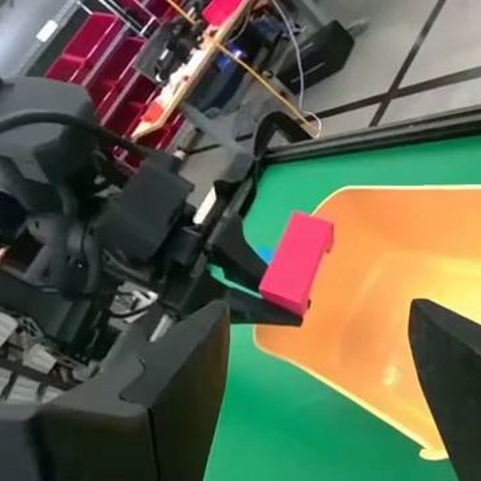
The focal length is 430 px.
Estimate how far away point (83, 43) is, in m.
3.749
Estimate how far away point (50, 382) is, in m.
2.357
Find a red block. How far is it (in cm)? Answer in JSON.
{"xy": [307, 235], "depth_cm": 29.0}
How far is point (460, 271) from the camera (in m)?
0.312
